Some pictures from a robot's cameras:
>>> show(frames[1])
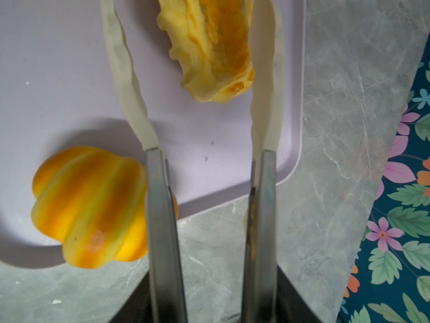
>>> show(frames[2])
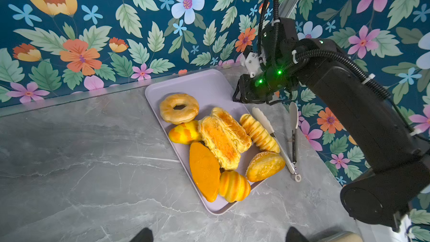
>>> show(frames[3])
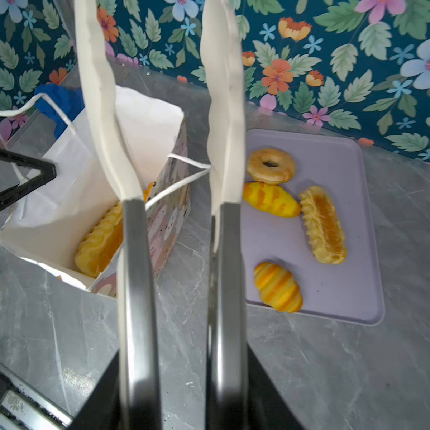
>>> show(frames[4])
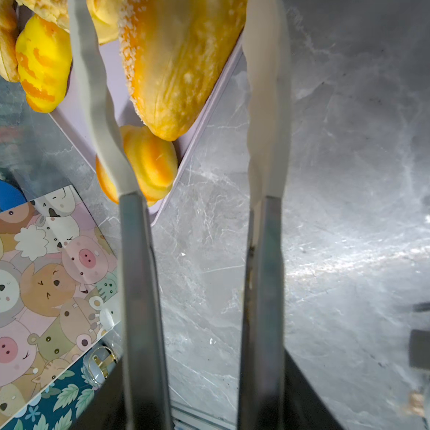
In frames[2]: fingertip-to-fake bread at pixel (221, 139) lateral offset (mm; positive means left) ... -6
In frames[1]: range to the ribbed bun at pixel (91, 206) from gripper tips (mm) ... 69
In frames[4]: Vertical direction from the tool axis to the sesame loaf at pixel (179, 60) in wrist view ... up
